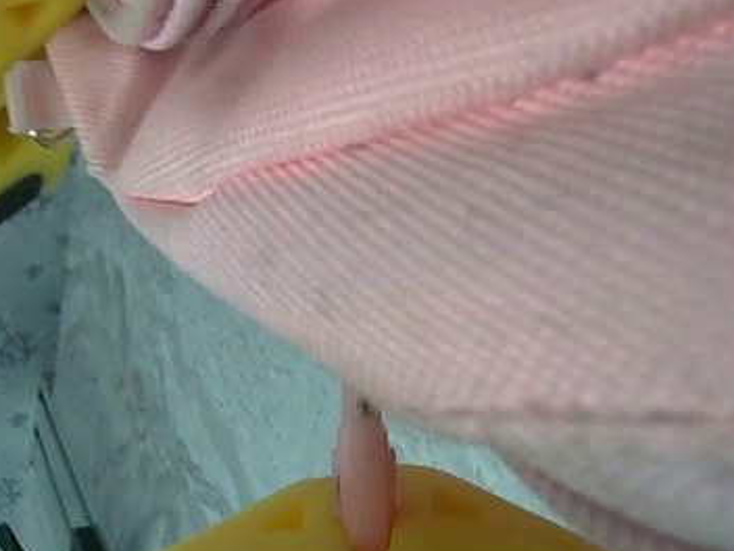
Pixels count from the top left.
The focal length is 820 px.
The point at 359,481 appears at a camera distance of 0.082 m.
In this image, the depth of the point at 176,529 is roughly 0.318 m.
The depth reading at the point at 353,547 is 0.076 m.
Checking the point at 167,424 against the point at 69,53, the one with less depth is the point at 69,53.
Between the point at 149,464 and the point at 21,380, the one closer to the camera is the point at 149,464.
